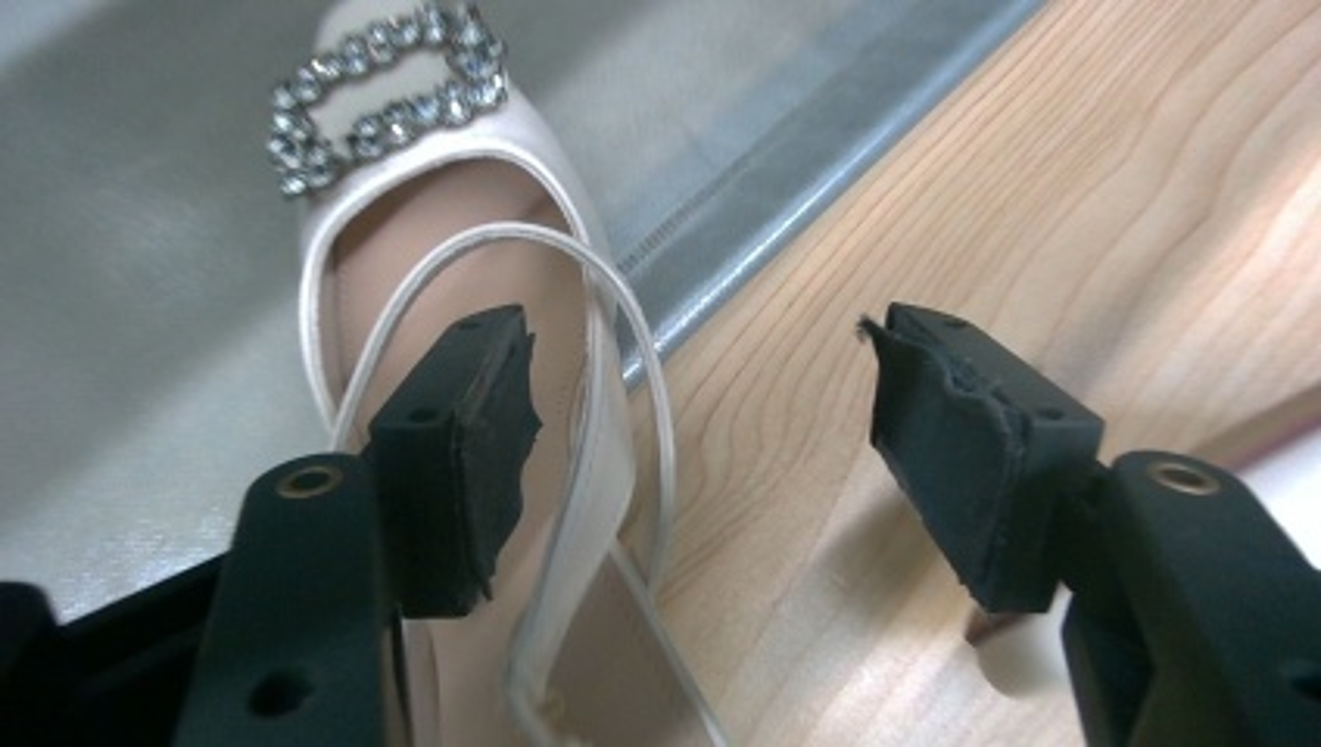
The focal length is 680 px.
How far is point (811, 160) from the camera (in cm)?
19.8
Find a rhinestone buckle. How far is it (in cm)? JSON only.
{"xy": [300, 94], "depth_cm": 20.2}
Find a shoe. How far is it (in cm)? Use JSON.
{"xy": [453, 225], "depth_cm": 19.2}
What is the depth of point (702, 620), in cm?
16.9
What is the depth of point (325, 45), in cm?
20.6
